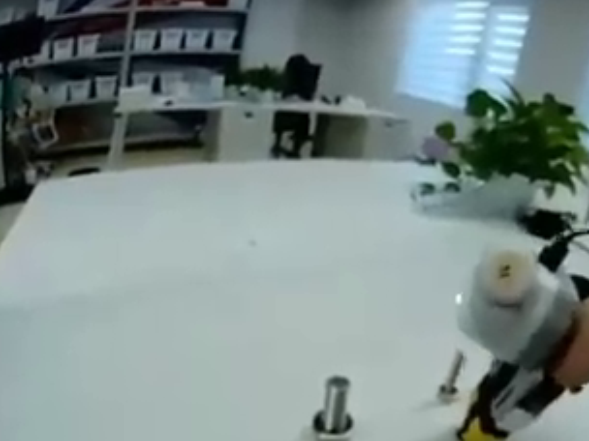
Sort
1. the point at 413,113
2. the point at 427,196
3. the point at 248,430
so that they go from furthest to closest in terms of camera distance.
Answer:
1. the point at 413,113
2. the point at 427,196
3. the point at 248,430

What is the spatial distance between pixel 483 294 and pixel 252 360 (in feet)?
0.898

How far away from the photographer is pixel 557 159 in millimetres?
910

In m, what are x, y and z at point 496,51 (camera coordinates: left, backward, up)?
(-1.594, -3.009, 1.533)

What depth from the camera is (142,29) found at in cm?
462.0

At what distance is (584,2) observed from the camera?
7.039 feet

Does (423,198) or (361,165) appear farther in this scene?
(361,165)

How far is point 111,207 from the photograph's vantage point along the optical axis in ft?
2.789

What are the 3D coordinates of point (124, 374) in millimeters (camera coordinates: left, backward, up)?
(188, -390, -149)

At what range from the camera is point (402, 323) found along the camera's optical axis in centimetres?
50.3

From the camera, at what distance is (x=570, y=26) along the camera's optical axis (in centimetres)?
227.7

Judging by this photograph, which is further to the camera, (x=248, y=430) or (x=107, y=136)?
(x=107, y=136)

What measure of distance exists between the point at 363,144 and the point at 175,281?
3.208 metres

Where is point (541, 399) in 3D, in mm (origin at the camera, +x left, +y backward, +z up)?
(-176, -237, -127)

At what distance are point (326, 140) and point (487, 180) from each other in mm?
3216

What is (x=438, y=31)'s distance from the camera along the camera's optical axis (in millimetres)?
3687

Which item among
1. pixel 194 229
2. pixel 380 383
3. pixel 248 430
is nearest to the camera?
pixel 248 430

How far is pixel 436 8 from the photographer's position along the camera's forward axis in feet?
12.156

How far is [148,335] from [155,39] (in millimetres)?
5188

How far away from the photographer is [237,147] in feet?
10.260

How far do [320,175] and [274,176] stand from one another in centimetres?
13.9

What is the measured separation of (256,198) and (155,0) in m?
4.937

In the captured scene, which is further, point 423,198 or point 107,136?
point 107,136
